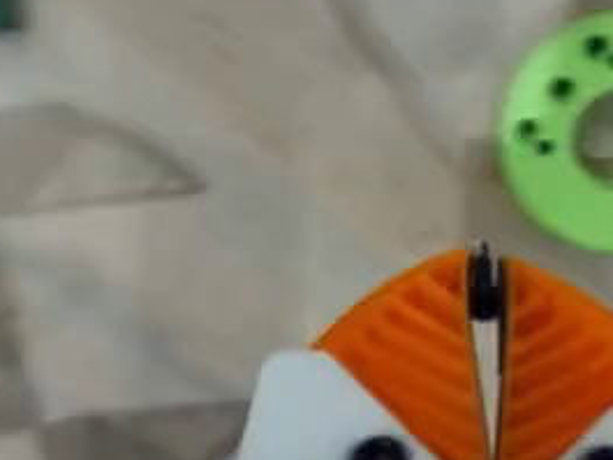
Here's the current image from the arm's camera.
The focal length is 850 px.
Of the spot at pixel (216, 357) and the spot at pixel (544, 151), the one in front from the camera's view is the spot at pixel (544, 151).
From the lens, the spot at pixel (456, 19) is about 29.6 centimeters away.
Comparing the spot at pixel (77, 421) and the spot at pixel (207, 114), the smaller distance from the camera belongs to the spot at pixel (207, 114).
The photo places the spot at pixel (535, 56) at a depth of 27.8 centimeters.
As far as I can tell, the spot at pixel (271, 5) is 31.0 centimeters from the camera.
